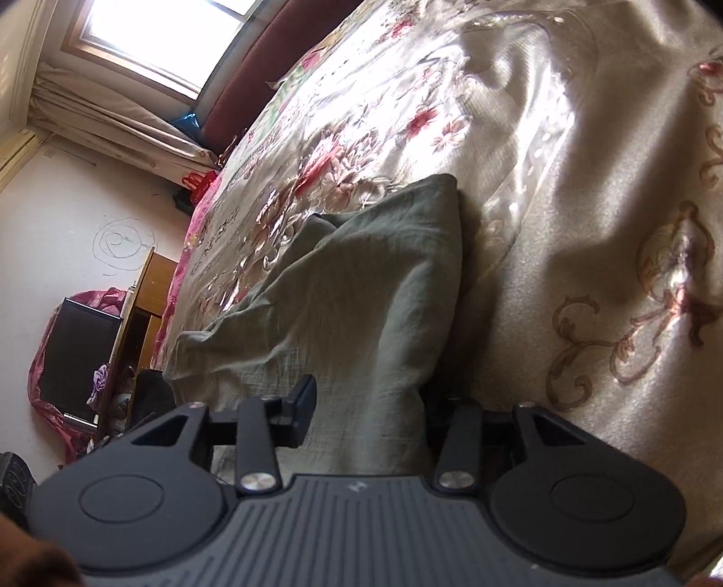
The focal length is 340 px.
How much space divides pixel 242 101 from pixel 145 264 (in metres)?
1.230

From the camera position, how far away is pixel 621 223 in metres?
0.086

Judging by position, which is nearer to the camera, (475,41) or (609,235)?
(609,235)

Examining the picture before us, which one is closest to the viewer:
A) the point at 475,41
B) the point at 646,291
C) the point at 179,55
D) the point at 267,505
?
the point at 267,505

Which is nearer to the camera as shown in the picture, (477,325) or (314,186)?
(477,325)

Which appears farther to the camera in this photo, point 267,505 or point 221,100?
point 221,100

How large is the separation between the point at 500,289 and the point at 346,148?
0.884 ft

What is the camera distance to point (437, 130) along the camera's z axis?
0.210 meters

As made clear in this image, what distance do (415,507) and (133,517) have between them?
49mm

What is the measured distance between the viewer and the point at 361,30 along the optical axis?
20.94 inches

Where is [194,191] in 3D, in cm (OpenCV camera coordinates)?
(-124.5, -86.9, 225.8)

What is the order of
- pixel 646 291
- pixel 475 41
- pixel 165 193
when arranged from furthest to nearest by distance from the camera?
pixel 165 193 > pixel 475 41 > pixel 646 291

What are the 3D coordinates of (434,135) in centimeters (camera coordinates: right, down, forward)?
(5.5, -12.0, 21.1)

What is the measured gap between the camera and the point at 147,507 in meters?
0.042

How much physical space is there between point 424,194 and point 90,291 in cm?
219.0

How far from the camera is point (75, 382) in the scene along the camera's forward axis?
1236 millimetres

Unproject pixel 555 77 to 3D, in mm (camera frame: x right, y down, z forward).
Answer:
(112, -129, 132)

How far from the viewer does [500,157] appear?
159mm

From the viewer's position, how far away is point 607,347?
84mm

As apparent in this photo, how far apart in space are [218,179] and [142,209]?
1.406 metres

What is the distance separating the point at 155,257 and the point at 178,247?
0.786 metres

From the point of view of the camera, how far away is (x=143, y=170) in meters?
2.235

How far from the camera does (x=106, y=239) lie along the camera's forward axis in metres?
1.843
